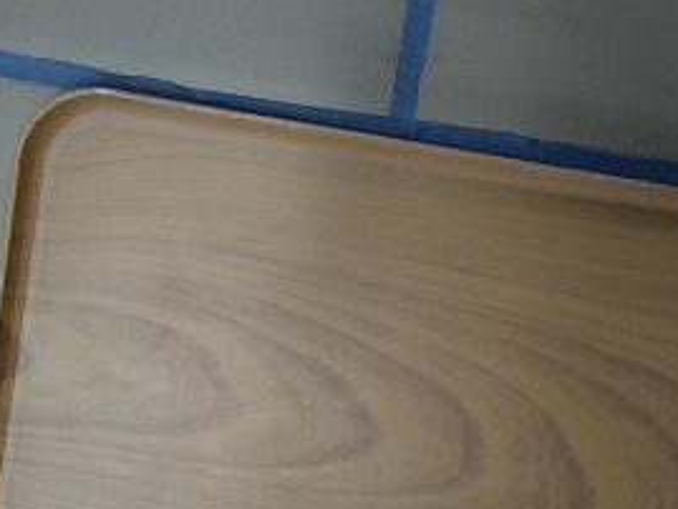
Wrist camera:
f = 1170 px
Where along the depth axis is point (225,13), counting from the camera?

About 45.3 cm.

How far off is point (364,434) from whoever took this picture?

I'd say 47.2 cm.

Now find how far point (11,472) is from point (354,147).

It's about 19.4 cm.

